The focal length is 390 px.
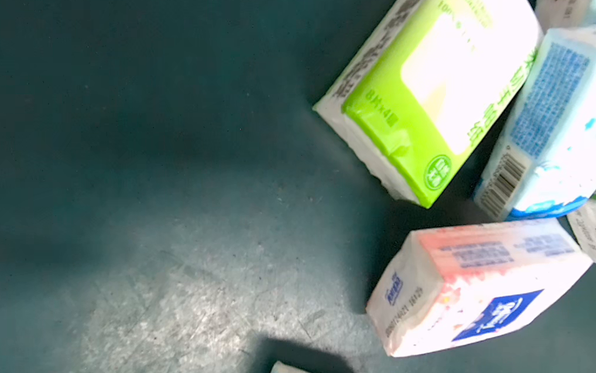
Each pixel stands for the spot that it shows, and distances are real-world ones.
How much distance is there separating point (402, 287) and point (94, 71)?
0.124m

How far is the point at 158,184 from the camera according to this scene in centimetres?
13.1

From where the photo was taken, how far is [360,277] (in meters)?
0.169

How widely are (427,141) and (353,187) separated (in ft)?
0.115

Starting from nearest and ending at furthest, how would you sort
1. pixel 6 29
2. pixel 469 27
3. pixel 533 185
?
pixel 6 29, pixel 469 27, pixel 533 185

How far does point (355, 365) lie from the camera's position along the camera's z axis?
0.576 ft

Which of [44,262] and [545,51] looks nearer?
[44,262]

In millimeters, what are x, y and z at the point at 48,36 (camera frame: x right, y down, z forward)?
(-70, -39, 115)

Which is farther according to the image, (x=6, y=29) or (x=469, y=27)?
(x=469, y=27)

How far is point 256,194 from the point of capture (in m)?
0.145

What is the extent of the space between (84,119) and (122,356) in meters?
0.078

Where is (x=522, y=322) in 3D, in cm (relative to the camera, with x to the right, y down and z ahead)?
(10.0, 5.7, 17.2)

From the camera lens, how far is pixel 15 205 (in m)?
0.117

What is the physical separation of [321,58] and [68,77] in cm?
8.1

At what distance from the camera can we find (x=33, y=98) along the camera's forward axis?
11.5cm

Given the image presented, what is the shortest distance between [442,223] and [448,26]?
0.082 metres

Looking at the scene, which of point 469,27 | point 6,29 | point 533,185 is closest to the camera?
point 6,29

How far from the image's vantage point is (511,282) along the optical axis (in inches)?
5.60

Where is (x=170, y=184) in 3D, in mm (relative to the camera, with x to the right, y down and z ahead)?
(-43, 0, 133)

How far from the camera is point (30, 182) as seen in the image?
118 mm

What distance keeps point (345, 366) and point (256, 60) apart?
127 millimetres

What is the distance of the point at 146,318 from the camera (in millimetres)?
137

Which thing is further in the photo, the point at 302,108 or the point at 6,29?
the point at 302,108
